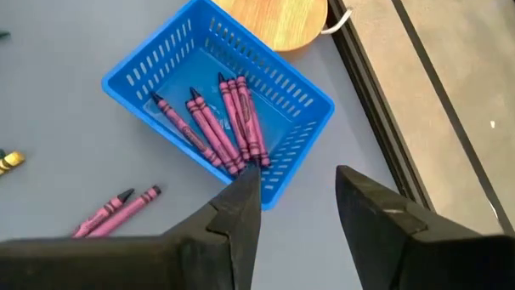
Q1. Suppose the pink crayon seen at <174, 118> is centered in the frame; which way should the camera turn to center the yellow crayon seen at <14, 158> instead, right or left?
A1. left

Q2. Which way, leftward or rightward in the camera's view, must the yellow crayon seen at <14, 158> be slid to knock into the purple-pink crayon seen at <191, 105>?
A2. rightward

Q3. If you push the purple-pink crayon seen at <191, 105> sideways from its left side, as seen from the camera, does it move toward the gripper or away from the gripper?
A3. toward the gripper

